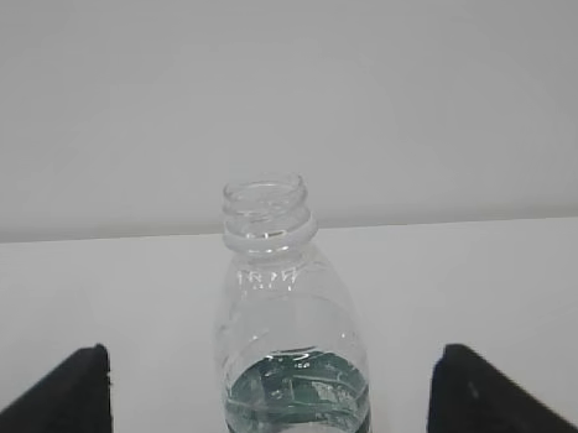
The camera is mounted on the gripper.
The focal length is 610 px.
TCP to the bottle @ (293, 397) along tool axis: 2.9 in
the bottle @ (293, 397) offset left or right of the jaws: Right by 0.4 in
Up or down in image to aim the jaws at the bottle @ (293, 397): Down
